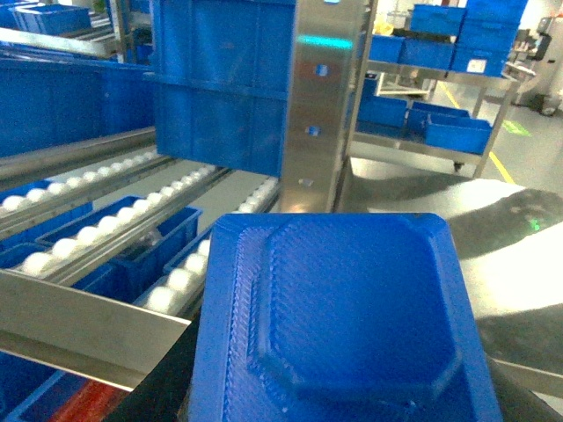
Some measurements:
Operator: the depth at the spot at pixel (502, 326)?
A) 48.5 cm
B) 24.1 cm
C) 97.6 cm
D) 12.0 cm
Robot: A
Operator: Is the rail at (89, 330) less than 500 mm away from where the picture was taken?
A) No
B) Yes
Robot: B
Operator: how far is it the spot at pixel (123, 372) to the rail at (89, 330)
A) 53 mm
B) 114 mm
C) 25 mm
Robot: A
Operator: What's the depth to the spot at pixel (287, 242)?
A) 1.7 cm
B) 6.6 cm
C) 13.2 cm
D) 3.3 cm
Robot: B
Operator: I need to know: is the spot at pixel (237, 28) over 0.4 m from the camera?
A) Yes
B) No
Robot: A
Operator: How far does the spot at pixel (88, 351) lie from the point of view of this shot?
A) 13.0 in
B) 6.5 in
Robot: A
